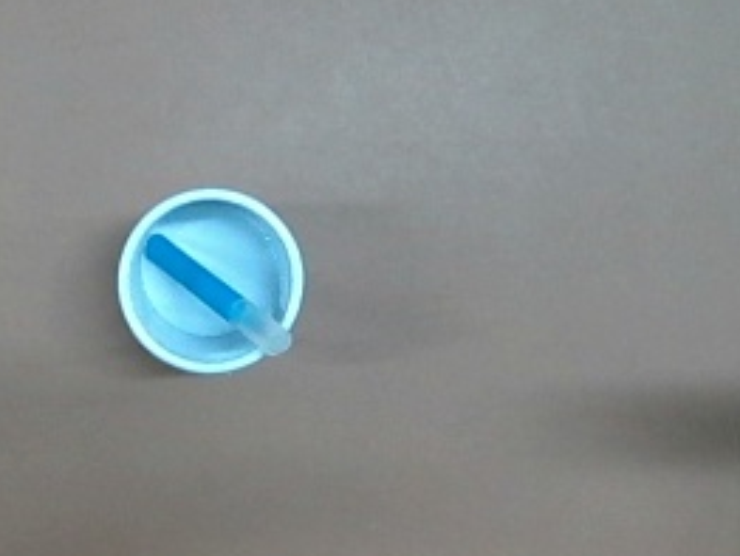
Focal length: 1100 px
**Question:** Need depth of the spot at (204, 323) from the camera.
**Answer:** 615 millimeters

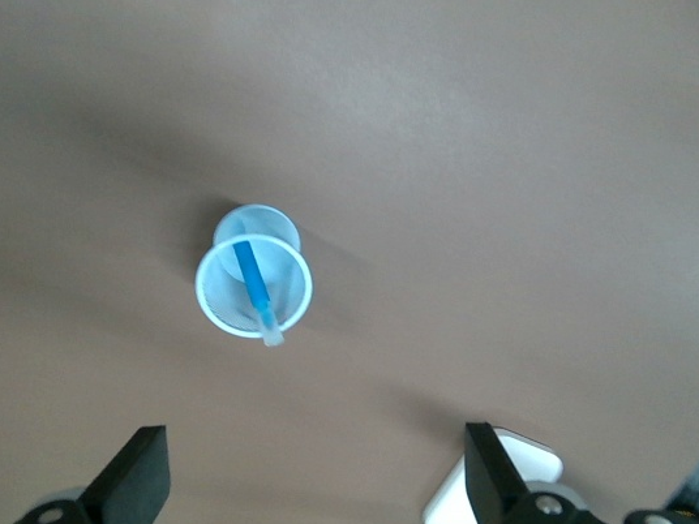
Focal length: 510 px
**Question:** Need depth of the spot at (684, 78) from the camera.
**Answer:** 476 millimeters

